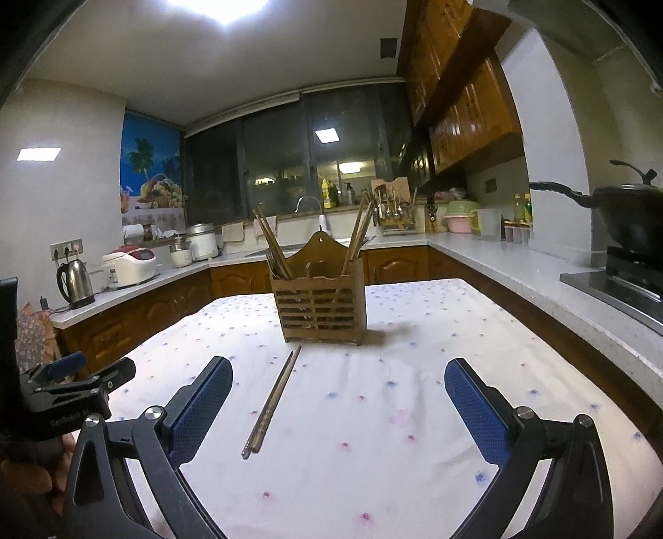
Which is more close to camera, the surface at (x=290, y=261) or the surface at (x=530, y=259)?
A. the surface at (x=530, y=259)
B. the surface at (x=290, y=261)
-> B
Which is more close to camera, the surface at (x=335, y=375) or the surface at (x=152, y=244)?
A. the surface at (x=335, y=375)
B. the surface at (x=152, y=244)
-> A
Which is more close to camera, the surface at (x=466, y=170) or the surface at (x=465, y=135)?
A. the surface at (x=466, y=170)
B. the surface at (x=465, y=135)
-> B
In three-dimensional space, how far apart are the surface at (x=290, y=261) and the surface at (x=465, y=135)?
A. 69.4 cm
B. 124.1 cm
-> B
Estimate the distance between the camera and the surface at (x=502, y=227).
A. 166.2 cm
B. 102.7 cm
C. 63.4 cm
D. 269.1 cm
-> B
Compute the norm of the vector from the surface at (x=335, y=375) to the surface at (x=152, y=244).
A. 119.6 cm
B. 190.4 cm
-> B
